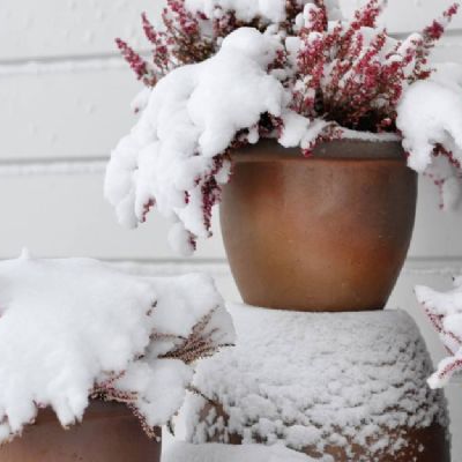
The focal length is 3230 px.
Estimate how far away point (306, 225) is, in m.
3.71
